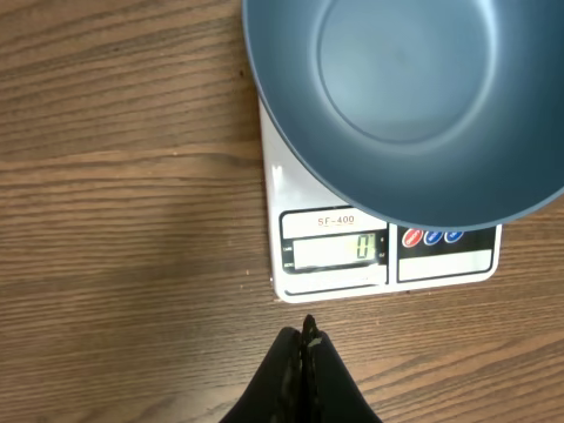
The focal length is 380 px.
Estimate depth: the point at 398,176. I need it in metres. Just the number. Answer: 0.196
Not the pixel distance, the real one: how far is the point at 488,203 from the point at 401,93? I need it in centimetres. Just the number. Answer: 7.9
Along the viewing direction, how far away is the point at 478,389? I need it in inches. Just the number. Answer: 10.9
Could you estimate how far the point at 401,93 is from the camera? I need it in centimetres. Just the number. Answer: 20.6
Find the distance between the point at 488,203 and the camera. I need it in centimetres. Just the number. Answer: 16.5
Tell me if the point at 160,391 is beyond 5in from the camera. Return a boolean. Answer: true
